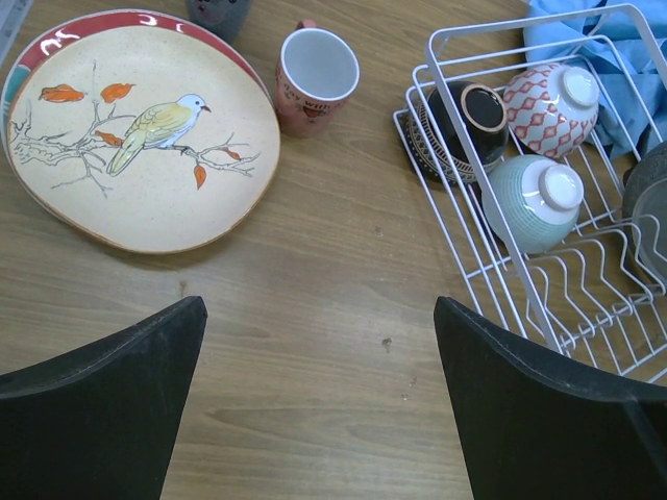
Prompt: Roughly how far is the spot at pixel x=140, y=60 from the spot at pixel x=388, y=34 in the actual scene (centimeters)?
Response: 28.2 cm

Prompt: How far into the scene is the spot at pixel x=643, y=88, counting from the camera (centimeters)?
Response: 48.0 cm

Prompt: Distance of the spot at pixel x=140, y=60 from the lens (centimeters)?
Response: 35.2 cm

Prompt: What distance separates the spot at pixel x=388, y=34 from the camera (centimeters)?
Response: 48.1 cm

